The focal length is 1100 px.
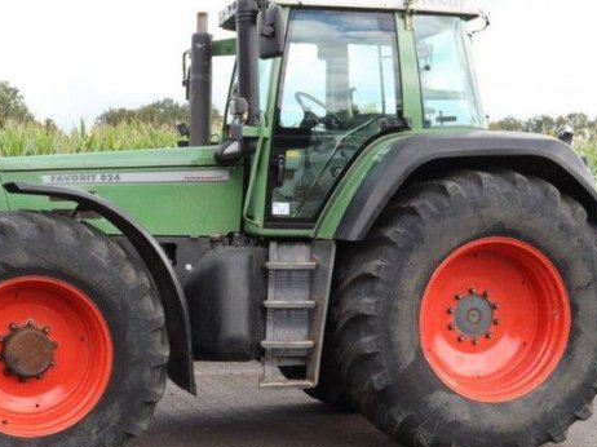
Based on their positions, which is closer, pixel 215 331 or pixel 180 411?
pixel 215 331

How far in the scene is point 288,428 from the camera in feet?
25.1

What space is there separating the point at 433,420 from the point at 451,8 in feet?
8.60

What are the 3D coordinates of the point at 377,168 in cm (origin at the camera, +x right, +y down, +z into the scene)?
(46, -32, 647)

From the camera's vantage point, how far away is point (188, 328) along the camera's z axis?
244 inches

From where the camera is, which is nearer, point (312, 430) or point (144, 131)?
point (312, 430)

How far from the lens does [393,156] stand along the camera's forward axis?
6.45 metres

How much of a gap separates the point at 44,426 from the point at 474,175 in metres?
2.91

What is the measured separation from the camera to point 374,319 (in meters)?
6.38

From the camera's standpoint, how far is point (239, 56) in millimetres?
6290

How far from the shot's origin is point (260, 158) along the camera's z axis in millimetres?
6665

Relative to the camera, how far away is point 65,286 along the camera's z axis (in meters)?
5.96

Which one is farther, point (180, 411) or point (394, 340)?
point (180, 411)

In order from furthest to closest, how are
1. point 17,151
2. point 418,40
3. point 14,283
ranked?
point 17,151, point 418,40, point 14,283

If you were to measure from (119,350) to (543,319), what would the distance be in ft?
8.94

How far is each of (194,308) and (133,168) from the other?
0.94 metres

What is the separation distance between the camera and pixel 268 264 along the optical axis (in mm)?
6566

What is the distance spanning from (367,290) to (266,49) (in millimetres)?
1497

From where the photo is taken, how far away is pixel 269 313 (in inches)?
257

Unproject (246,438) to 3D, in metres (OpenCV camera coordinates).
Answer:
(-0.35, 1.44, 7.32)

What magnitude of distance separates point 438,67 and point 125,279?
2.49 m

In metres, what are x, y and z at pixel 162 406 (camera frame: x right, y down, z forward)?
(-1.04, 1.40, 8.35)

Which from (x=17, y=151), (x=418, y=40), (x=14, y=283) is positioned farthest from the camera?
(x=17, y=151)
